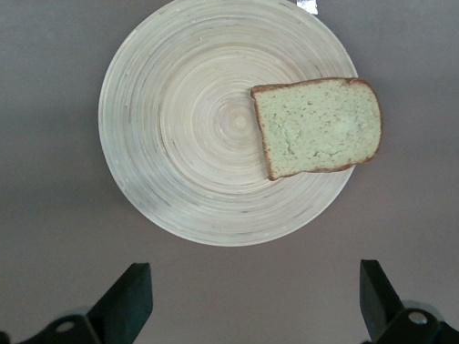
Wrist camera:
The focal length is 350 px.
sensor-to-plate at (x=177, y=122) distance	0.421m.
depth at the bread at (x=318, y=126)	0.410m.
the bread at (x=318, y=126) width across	0.139m.
